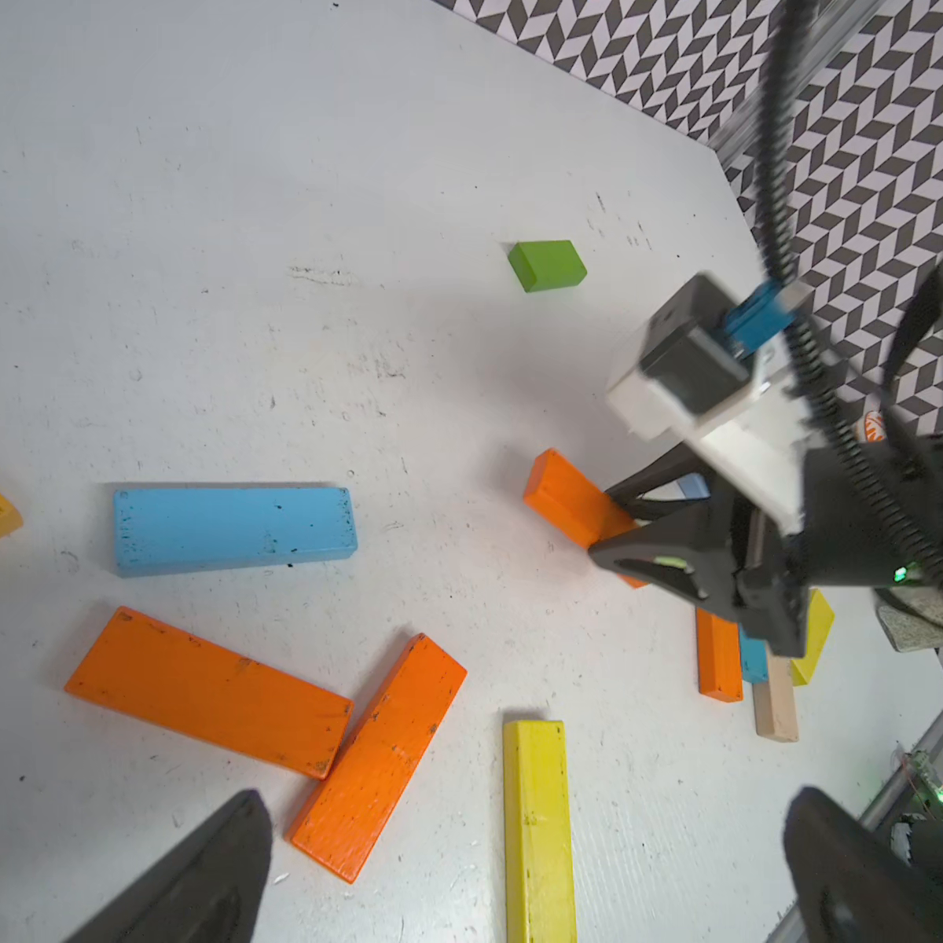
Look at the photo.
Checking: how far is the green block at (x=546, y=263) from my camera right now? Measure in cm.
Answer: 39.8 cm
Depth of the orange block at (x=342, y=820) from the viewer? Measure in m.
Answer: 0.204 m
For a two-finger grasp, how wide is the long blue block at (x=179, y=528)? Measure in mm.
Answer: 31 mm
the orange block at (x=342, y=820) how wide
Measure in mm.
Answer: 30 mm
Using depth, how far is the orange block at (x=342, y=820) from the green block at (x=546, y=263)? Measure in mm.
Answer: 357 mm
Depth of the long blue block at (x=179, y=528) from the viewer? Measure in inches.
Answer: 8.0 in
